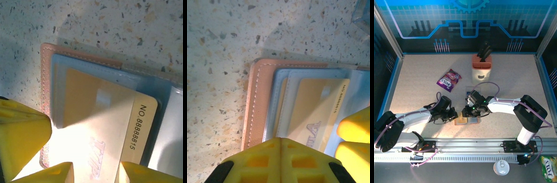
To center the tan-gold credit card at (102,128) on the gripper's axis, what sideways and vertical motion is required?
0.4 cm right, 1.1 cm up

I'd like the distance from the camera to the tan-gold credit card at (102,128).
roughly 10.7 cm

